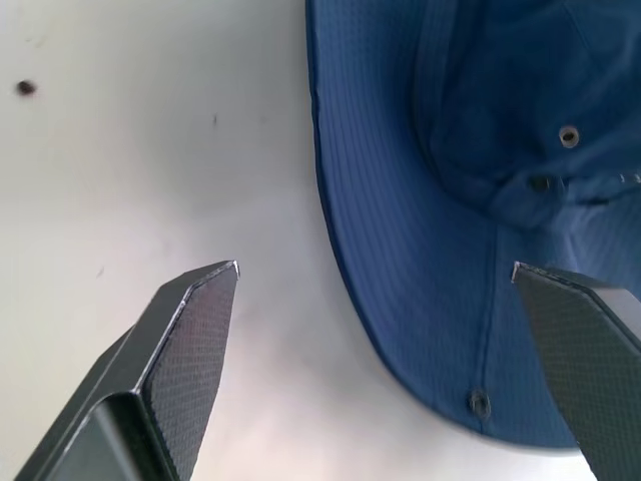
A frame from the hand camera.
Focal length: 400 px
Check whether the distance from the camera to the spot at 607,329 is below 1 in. no
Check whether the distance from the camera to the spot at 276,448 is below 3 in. no
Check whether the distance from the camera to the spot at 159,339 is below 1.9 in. no
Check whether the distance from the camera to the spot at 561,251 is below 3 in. no
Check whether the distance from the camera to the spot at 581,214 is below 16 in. yes
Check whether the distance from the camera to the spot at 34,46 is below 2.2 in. no
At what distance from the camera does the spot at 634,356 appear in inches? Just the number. 2.5
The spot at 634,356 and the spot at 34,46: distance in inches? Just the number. 7.6
